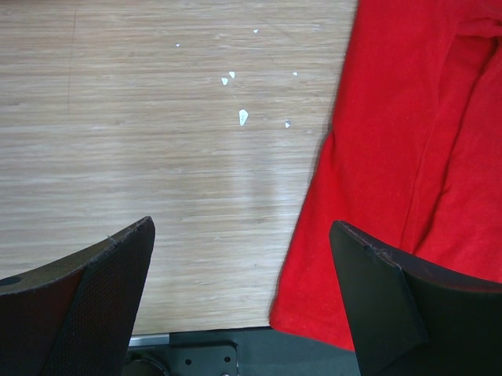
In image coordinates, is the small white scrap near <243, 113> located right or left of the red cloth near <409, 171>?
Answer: left
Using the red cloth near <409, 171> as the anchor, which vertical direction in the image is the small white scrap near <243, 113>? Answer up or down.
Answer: up
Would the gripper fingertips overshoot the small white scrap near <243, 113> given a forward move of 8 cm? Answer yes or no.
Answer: no
